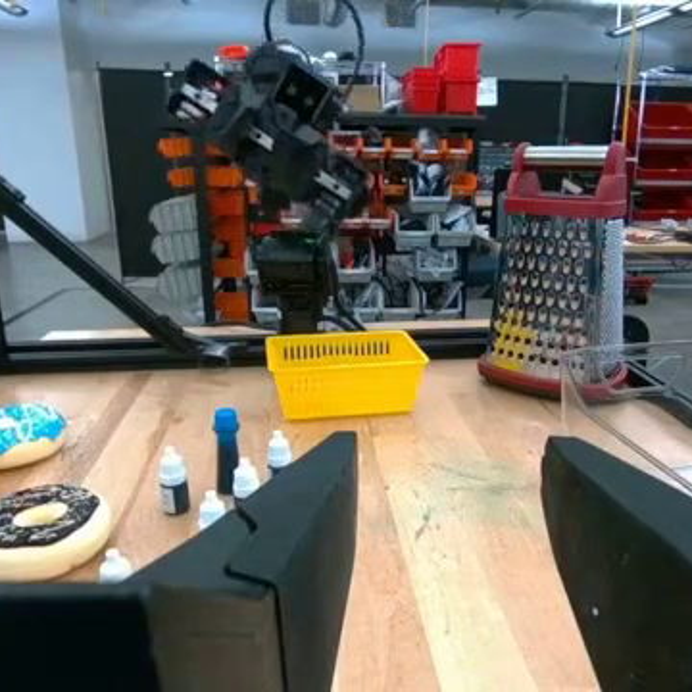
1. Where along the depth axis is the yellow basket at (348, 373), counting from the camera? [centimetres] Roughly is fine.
Looks like 59 cm.
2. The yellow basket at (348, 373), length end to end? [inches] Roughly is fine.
That's around 5 in.
